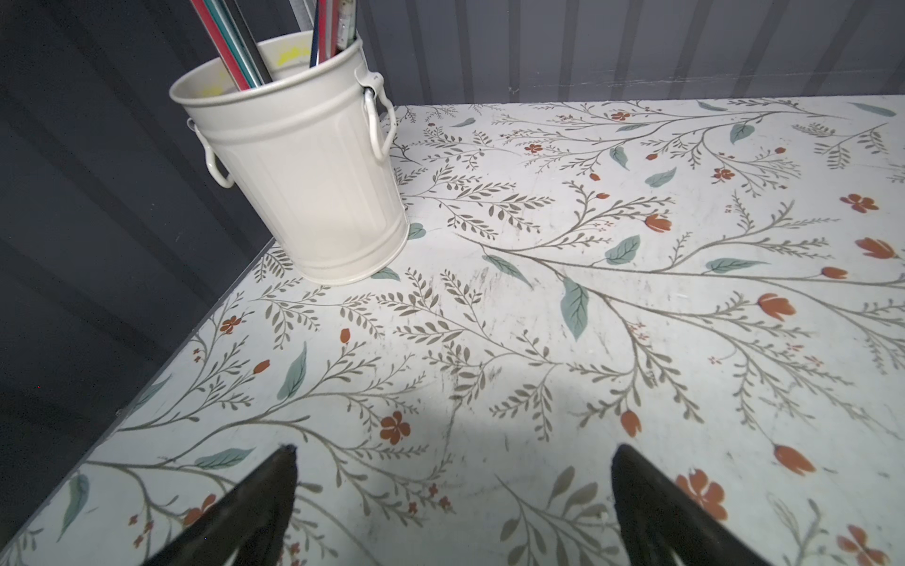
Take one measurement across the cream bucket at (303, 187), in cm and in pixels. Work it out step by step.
True size ≈ 11.3 cm
Opposite edges: (273, 82), (374, 272)
Size in the image = √((374 - 273)² + (272 - 82)²) = 215 px
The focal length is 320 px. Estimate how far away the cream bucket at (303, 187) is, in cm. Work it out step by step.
Distance from the camera = focal length × true size / size in the image = 320 × 11.3 / 215 = 16.8 cm
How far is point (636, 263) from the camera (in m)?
0.194
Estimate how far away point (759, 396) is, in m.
0.139
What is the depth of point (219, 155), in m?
0.162
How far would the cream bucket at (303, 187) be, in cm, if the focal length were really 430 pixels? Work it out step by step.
Distance from the camera = focal length × true size / size in the image = 430 × 11.3 / 215 = 22.6 cm
